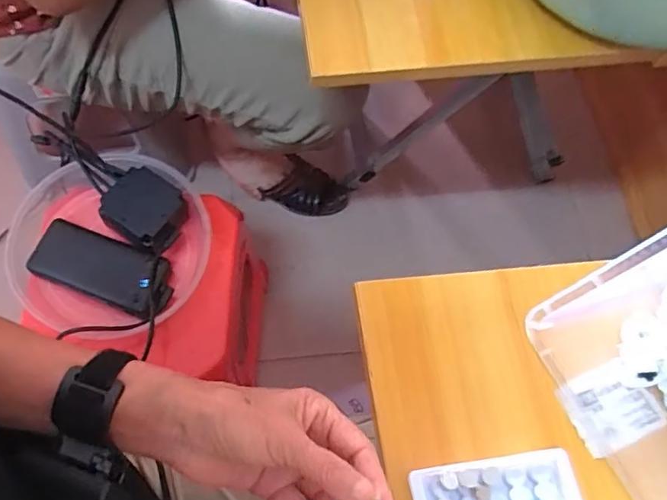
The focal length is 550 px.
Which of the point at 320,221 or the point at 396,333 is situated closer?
the point at 396,333

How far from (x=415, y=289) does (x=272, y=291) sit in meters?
0.54

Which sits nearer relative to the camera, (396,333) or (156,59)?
(396,333)

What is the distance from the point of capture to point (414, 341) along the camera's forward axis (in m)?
0.39

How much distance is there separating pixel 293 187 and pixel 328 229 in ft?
0.32

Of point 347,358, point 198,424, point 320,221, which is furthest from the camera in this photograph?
point 320,221

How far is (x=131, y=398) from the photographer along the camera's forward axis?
0.28 metres

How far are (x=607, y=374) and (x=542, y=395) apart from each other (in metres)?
0.05

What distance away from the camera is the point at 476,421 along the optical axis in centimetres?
37.1

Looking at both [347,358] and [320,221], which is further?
[320,221]

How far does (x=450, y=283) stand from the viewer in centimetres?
40.4

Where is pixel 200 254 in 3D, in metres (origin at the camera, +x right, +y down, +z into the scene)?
(-0.160, 0.006, 0.636)

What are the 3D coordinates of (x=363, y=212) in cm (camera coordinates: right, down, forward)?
(4.8, -6.5, 100.6)

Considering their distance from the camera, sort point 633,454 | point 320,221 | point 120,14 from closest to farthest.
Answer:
point 633,454 → point 120,14 → point 320,221

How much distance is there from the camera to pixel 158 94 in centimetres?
64.0

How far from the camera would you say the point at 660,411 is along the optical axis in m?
0.39

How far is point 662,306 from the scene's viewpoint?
402 mm

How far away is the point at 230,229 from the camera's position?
27.29 inches

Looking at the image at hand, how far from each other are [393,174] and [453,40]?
0.955ft

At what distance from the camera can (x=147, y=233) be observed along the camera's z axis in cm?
59.2

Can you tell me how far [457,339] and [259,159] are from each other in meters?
0.63

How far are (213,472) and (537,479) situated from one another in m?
0.20

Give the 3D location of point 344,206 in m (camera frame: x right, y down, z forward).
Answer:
(0.014, -0.075, 1.007)
